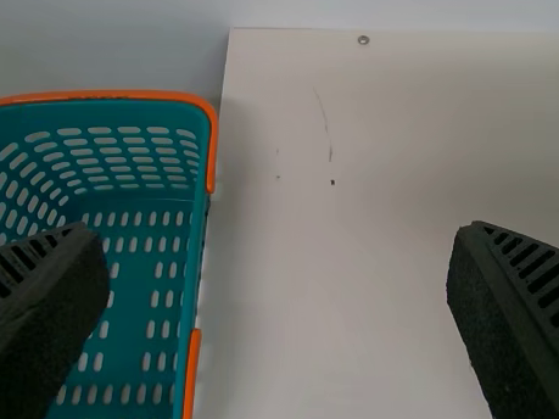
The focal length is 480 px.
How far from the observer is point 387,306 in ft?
1.437

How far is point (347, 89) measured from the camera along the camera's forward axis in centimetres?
55.0

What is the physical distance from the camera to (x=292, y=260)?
46.3 centimetres

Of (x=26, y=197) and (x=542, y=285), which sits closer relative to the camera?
(x=542, y=285)

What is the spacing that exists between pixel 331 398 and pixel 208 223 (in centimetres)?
20.3

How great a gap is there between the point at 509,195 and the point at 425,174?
89 millimetres

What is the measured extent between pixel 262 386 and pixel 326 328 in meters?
0.075

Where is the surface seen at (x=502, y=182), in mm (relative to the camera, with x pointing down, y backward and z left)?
(-29, -487, -237)

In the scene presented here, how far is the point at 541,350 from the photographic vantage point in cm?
7.5

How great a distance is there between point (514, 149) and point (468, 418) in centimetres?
28.5

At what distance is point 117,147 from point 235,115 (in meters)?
0.148

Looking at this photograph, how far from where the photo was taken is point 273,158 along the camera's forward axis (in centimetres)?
51.5

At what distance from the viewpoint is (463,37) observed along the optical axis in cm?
57.8

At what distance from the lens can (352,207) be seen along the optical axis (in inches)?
19.08

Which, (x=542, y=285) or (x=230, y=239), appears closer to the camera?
(x=542, y=285)

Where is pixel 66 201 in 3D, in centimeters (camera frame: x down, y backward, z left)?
(-1.1, -63.2, 27.4)

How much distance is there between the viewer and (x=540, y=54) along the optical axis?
56.0 cm

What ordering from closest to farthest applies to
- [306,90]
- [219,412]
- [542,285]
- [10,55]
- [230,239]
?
[542,285], [219,412], [230,239], [306,90], [10,55]

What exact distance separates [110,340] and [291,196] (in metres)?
0.280

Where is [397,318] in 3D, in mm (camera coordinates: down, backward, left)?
(100, -433, -109)

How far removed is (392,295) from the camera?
44.2 centimetres

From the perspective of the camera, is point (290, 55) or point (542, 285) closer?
point (542, 285)

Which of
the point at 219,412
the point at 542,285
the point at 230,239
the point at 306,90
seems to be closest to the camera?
the point at 542,285
